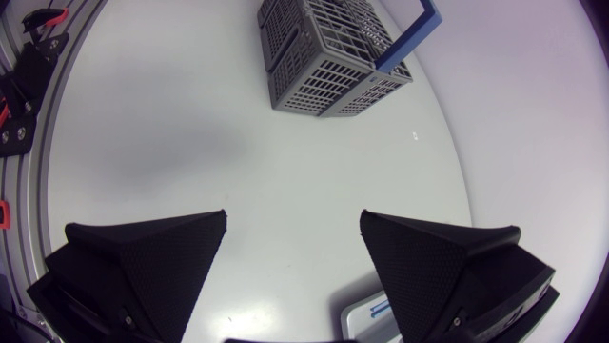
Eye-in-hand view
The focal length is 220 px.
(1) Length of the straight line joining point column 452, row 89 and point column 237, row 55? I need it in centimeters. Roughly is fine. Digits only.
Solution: 64
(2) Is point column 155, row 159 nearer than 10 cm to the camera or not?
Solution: no
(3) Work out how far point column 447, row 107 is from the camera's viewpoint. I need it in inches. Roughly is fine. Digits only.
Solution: 22
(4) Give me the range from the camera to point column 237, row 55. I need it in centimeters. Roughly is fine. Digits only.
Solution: 27
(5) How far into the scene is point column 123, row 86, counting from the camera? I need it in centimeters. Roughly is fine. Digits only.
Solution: 18
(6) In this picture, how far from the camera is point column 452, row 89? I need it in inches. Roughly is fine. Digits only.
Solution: 21
